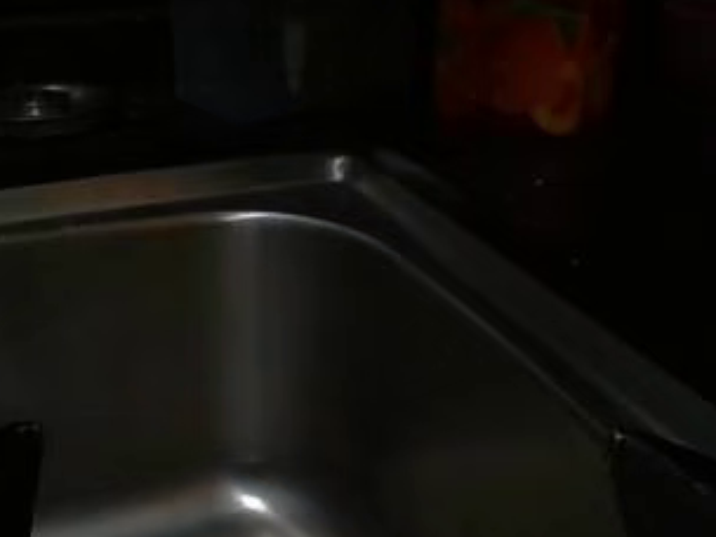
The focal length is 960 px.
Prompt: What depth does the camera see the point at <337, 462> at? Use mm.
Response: 505 mm

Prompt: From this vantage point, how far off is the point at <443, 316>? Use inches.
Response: 16.1 in

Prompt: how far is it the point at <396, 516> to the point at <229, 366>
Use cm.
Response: 11.8 cm

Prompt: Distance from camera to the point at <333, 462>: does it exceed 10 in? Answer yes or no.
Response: Yes

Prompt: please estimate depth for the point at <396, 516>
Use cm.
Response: 46.4 cm

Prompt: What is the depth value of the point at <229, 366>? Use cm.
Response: 50.6 cm

